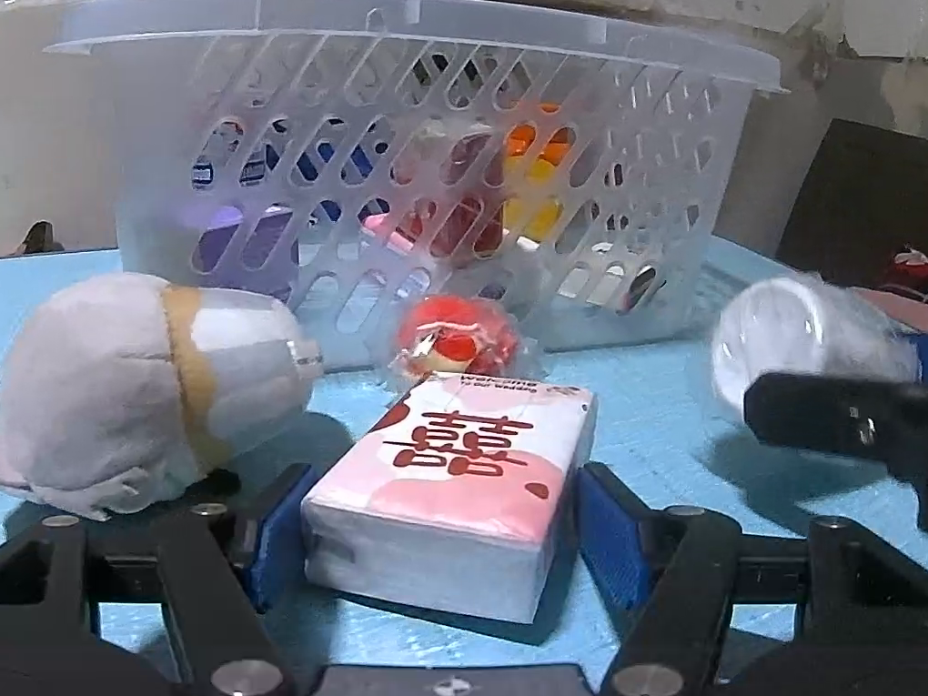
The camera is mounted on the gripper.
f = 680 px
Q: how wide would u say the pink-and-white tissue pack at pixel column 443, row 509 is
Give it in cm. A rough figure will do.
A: 5
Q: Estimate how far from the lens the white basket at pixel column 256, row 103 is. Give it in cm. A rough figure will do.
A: 19
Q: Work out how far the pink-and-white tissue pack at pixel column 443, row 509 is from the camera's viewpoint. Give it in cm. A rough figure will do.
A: 12
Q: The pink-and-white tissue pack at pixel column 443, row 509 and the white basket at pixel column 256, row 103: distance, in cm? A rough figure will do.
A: 13
